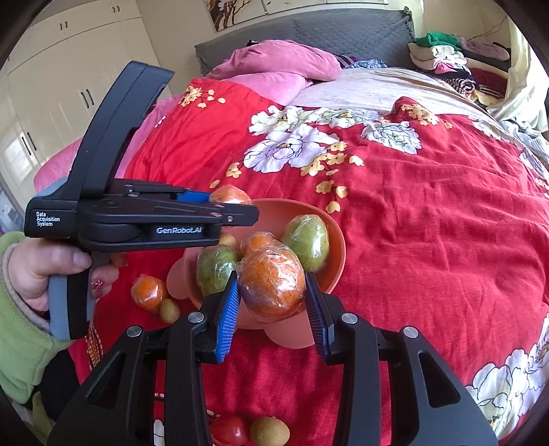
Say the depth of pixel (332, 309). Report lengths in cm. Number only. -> 8.5
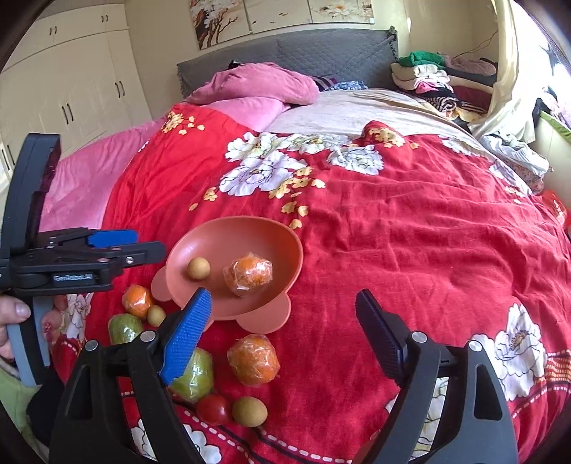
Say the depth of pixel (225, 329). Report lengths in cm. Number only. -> 18.1
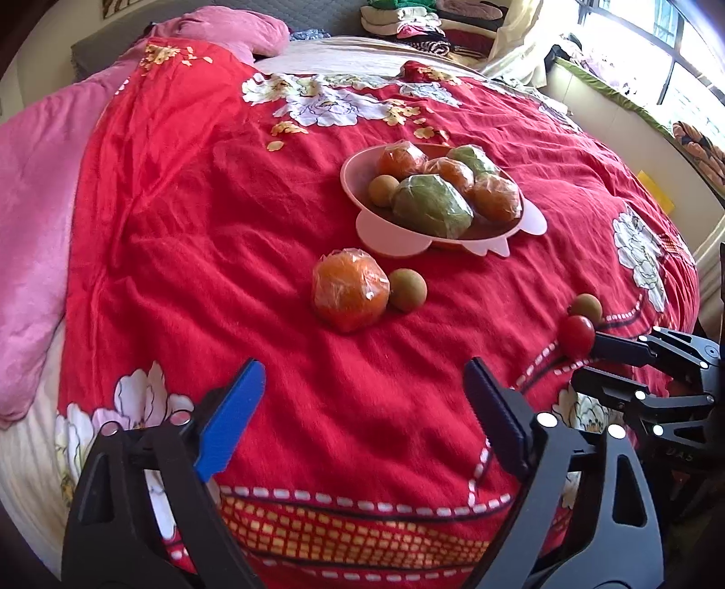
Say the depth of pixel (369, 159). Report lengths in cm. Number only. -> 22.1
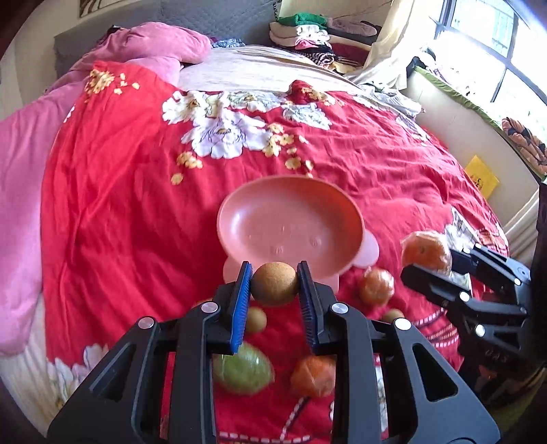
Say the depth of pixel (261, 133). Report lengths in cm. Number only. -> 33.3
